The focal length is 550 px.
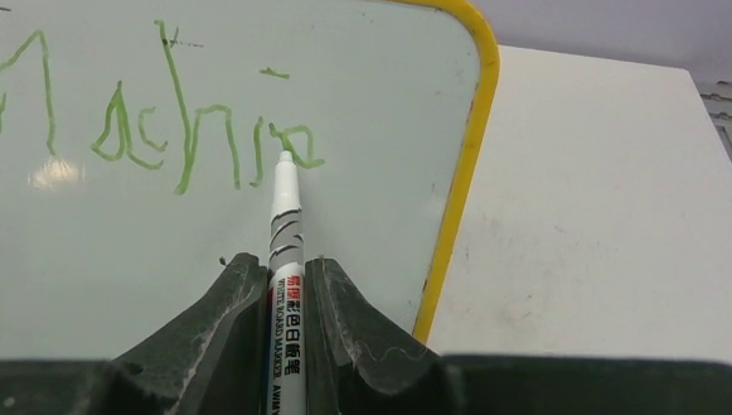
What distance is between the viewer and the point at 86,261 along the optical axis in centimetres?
20.9

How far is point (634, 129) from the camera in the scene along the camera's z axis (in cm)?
56.1

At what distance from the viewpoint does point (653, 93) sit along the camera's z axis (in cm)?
59.9

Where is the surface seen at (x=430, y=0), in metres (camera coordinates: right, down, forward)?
(0.018, -0.060, 0.160)

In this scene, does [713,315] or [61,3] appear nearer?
[61,3]

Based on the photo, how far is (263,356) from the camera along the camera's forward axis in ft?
0.38

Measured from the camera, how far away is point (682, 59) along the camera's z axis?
0.63 metres

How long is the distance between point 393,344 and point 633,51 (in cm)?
63.9

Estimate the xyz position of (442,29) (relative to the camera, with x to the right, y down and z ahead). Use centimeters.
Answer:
(2.2, -5.2, 16.3)

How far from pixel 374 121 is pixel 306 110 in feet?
0.07

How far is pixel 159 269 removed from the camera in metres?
0.21

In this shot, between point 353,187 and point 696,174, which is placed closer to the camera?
point 353,187

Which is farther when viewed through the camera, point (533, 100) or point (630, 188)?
point (533, 100)

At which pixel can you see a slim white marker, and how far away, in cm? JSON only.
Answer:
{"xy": [285, 213], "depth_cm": 15.2}

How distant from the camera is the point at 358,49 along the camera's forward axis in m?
0.17

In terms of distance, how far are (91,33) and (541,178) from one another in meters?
0.41

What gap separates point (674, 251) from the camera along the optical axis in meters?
0.48

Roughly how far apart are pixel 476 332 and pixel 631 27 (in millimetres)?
394
